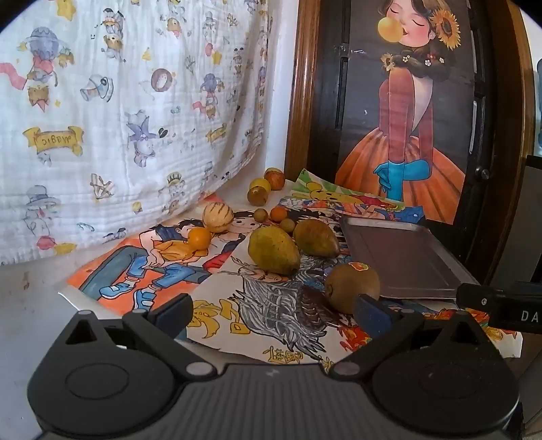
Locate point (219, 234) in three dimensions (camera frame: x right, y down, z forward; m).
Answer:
(-0.090, -0.002, 0.412)

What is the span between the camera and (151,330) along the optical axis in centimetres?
7.6

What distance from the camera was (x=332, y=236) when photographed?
13.97 inches

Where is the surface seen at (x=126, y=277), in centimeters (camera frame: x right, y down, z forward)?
(-16.6, 4.8, 24.9)

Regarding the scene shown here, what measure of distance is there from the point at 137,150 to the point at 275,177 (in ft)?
1.642

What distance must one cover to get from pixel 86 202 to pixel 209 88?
0.919 ft

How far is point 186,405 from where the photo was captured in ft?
0.145

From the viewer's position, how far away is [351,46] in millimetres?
786

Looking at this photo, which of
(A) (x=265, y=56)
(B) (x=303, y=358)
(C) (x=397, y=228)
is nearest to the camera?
(B) (x=303, y=358)

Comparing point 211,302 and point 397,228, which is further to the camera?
point 397,228

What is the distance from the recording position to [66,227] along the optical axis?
0.198 metres

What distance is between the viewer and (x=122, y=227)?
27.6 cm

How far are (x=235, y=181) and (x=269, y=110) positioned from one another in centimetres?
31.5

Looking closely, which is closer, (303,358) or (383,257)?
(303,358)

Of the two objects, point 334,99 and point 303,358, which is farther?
point 334,99

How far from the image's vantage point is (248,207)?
0.567 meters

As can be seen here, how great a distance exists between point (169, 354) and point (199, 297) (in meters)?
0.180

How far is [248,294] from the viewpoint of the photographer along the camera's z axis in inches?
10.02

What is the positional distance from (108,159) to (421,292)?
419mm

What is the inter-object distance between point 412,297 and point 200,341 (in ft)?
0.816

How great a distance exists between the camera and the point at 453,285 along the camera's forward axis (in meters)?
0.302

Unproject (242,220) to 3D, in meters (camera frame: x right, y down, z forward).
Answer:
(-0.060, -0.028, 0.482)

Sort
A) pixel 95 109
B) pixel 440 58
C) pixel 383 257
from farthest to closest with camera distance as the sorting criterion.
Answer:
1. pixel 440 58
2. pixel 383 257
3. pixel 95 109
